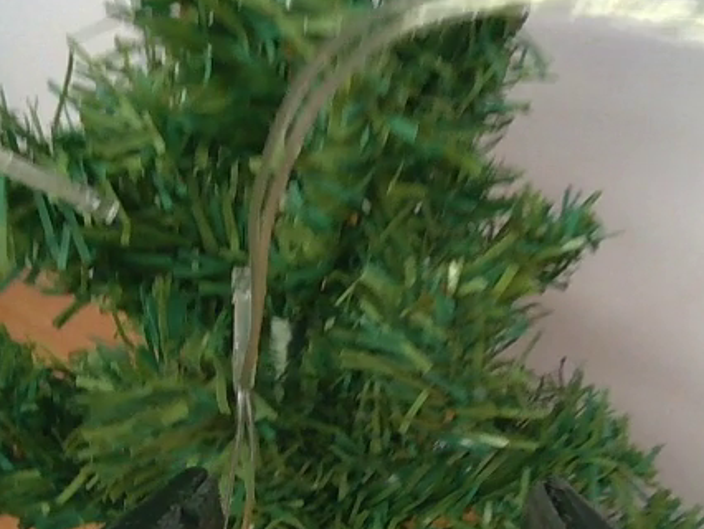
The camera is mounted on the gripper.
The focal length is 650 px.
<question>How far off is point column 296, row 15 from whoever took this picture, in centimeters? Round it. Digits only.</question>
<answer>12</answer>
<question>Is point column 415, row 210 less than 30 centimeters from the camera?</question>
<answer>yes</answer>
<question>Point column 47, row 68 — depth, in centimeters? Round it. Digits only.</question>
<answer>66</answer>
